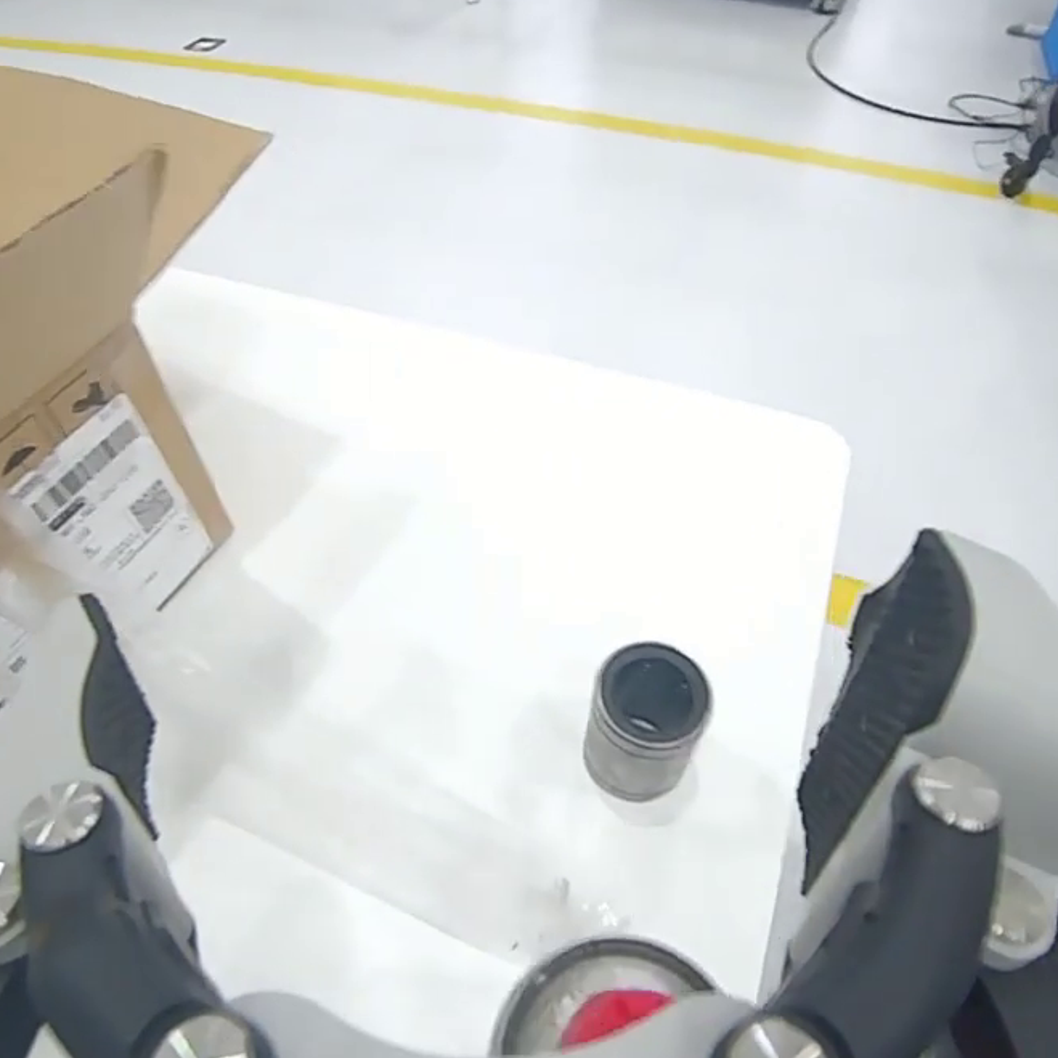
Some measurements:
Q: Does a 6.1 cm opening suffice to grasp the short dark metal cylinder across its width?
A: yes
